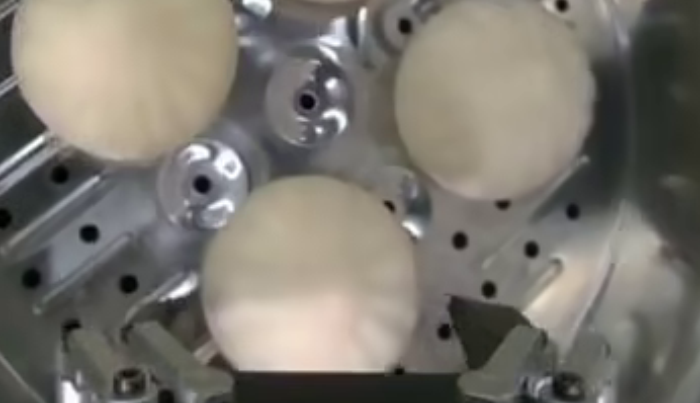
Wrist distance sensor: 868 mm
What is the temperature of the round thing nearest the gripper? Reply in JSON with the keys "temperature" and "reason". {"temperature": null, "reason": "The photo can't show how hot or cold it is."}
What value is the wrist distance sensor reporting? 868 mm
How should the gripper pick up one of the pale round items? Grip it gently from the sides, since it may be soft and squash easily.
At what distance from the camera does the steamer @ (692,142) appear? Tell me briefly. 25.7 cm or so.
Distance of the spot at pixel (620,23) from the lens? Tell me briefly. Somewhere near 28.0 cm.
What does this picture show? Pale, round, bun-like items sit on a shiny metal surface with small holes, with a gripper's jaws at the bottom edge.
